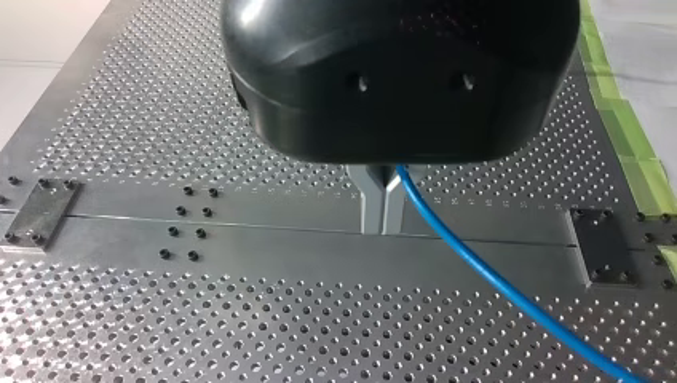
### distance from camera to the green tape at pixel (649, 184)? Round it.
0.59 m

